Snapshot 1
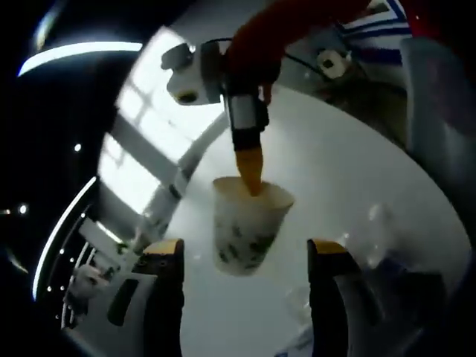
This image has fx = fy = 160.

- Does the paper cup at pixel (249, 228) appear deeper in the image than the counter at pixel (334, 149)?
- No.
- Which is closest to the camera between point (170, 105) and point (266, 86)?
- Point (266, 86).
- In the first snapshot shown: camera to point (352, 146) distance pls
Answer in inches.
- 11.1 in.
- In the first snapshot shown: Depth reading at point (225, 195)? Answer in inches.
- 4.7 in.
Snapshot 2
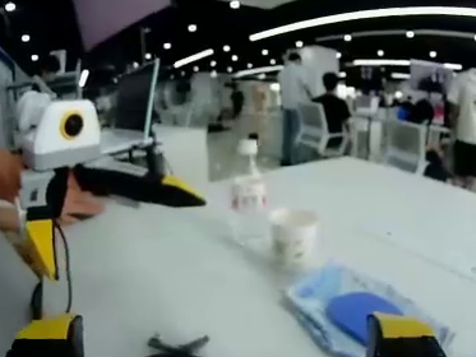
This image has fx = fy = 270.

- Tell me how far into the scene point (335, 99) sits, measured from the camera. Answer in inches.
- 113.4 in.
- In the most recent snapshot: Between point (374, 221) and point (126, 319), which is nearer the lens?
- Point (126, 319).
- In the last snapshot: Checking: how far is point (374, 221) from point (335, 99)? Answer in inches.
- 105.5 in.
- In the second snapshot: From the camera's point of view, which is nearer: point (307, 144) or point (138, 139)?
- Point (138, 139).
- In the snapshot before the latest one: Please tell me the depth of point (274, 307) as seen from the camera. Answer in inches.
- 7.3 in.
